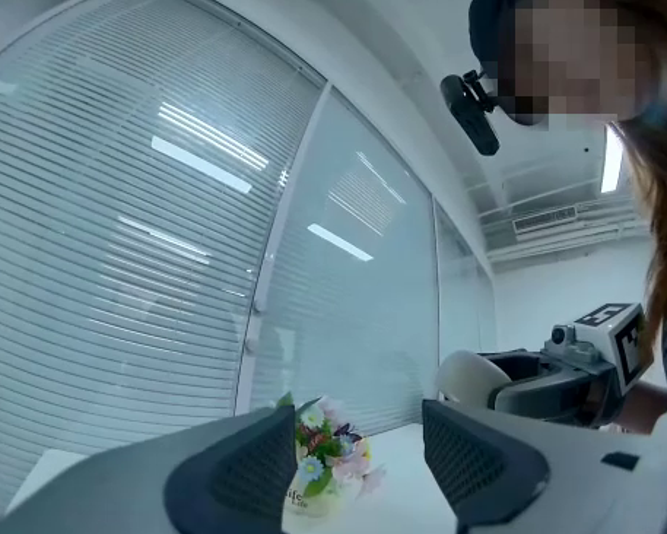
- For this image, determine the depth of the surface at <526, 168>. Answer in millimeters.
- 2117 millimeters
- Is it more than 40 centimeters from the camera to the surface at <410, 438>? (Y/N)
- Y
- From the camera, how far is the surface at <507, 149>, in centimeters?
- 200.9 centimeters
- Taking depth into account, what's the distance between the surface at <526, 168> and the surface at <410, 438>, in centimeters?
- 326.7 centimeters
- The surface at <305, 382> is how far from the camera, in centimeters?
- 57.0 centimeters
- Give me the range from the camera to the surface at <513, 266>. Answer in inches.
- 114.2 inches
